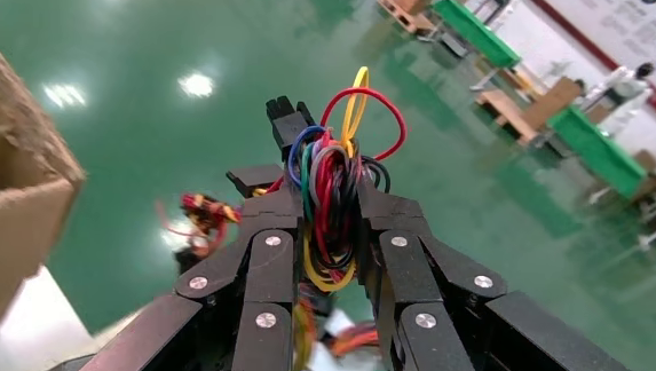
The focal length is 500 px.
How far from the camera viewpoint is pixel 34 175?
1.451 feet

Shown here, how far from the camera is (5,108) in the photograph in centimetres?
45.0

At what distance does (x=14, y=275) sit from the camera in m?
0.46

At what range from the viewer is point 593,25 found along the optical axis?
6051mm

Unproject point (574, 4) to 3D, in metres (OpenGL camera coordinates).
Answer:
(2.930, 2.171, -6.090)

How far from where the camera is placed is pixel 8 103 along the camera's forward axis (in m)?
0.45

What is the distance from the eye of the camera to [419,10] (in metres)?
5.86

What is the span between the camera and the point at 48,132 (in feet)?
1.43

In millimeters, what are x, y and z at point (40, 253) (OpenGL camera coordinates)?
(-276, -66, -461)

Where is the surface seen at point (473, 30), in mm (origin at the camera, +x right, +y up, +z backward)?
(1557, 1673, -5446)

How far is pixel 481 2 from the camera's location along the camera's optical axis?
6.06 meters

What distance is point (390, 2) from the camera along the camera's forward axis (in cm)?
577.5
